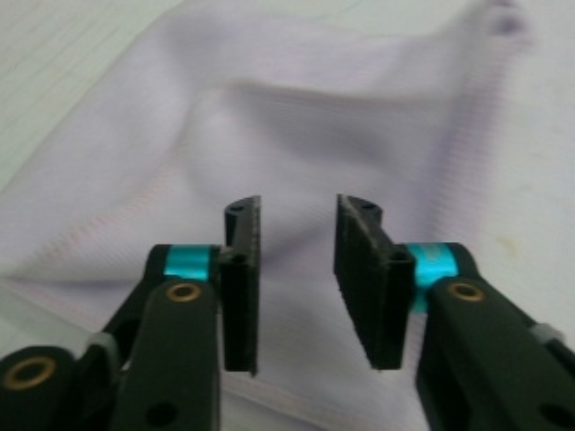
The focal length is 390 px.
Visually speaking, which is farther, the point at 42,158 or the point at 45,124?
the point at 45,124

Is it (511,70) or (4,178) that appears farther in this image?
(511,70)

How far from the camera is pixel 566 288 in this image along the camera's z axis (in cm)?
16.4

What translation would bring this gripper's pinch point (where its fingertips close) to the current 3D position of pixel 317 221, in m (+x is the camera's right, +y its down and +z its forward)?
(0.013, -0.004, 0.067)

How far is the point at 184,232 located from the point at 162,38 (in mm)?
138

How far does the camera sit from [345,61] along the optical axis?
23.1 cm

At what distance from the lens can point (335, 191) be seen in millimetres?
188

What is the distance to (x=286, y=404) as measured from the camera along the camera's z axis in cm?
14.3

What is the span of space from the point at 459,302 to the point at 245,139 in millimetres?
154

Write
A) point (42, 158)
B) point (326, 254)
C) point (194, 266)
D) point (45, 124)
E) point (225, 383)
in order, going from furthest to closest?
1. point (45, 124)
2. point (42, 158)
3. point (326, 254)
4. point (225, 383)
5. point (194, 266)

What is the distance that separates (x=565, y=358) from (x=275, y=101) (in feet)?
0.578

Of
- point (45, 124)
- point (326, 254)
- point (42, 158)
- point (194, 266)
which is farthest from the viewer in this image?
point (45, 124)

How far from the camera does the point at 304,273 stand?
16.8 centimetres

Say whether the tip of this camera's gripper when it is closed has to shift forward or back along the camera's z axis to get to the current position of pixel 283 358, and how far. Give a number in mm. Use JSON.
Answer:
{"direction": "forward", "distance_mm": 38}

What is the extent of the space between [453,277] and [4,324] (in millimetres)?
176

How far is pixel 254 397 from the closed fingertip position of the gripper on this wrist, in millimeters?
70

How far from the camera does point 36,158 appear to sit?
19.4 cm

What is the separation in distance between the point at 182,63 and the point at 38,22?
12.9 centimetres

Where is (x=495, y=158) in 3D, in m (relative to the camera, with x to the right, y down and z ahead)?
(0.100, -0.028, 0.197)

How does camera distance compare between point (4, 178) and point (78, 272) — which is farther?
point (4, 178)

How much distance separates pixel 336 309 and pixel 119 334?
10.8 cm

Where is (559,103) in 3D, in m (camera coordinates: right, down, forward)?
(0.142, -0.059, 0.214)

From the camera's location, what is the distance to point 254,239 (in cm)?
8.3

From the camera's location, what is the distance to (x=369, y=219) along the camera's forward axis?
0.095 m

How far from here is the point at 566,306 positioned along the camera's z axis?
0.526 ft

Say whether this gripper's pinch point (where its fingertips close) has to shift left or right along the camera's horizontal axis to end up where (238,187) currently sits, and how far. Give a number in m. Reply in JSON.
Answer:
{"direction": "left", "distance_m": 0.025}

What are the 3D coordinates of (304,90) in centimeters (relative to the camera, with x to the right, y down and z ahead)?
(0.9, -6.8, 21.5)
